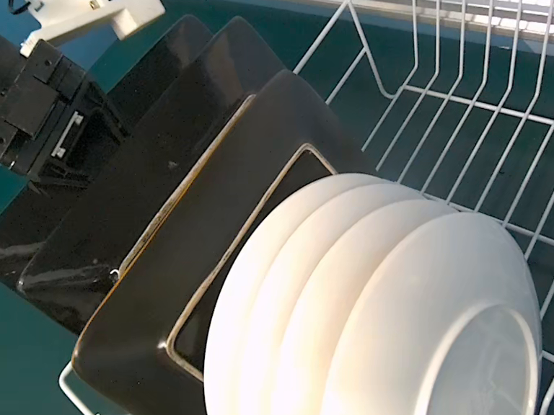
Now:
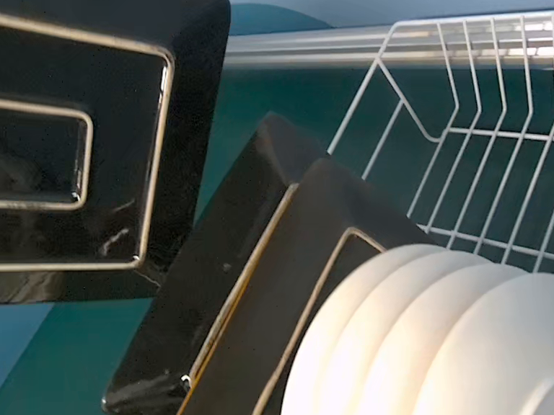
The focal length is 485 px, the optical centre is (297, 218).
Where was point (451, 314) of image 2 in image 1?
[390, 239]
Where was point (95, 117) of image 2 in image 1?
moved
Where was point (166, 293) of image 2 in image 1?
[102, 185]
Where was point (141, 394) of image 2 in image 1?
[61, 283]
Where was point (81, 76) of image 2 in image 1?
moved
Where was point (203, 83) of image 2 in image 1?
moved
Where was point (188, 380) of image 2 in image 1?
[117, 273]
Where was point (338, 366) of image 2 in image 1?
[277, 274]
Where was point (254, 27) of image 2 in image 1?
out of view
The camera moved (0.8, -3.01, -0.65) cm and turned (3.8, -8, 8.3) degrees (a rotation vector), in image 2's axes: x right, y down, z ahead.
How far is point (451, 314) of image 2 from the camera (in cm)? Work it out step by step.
Match in image 1: (390, 239)
Lens distortion: small, but non-square pixels can throw off triangulation
Depth by eye ≈ 24.9 cm
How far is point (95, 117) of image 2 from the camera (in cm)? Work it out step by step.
Match in image 1: it moved, so can't triangulate
Depth by eye ≈ 29.3 cm
